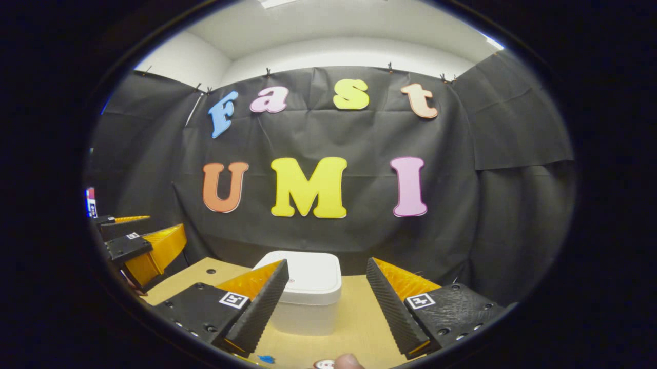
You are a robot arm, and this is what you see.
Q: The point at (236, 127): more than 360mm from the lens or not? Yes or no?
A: yes
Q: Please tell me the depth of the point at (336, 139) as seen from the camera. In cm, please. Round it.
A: ~75cm
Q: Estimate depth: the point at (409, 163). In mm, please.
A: ~678mm
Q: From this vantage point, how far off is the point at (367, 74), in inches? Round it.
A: ~29in
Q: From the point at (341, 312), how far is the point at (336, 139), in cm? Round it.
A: ~85cm
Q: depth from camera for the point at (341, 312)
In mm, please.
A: ~442mm
